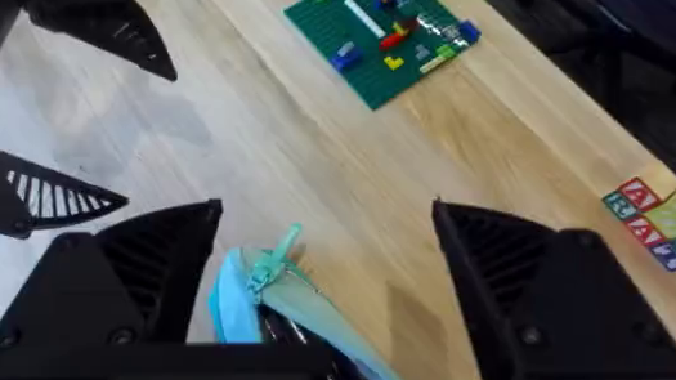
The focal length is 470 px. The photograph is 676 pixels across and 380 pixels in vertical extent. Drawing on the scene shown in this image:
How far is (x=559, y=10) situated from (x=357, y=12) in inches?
57.60

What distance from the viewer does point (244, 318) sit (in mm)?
325

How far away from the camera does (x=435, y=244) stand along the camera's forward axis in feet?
1.468

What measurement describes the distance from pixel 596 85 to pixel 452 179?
4.525 feet

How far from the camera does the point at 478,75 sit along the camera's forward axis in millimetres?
524

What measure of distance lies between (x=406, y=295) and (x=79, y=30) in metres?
0.330

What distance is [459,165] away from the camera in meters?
0.480

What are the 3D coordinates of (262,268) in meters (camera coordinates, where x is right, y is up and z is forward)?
(-0.053, -0.055, 0.332)

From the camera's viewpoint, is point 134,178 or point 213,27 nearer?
point 134,178

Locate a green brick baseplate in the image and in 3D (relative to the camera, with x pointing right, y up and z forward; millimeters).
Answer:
[385,25], at (54, 188, 529)

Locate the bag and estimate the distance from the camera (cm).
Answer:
[251, 298], 31.9 cm

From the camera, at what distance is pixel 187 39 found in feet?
1.665

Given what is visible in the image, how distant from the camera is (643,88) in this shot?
163.2 centimetres

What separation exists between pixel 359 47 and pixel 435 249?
0.773 feet

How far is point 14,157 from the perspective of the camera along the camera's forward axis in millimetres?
262

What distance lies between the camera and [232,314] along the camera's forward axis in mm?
360

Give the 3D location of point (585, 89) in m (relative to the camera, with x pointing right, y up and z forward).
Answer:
(0.817, 0.334, 1.574)

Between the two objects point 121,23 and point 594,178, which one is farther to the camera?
point 594,178

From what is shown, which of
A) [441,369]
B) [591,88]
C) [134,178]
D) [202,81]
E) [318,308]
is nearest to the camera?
[318,308]
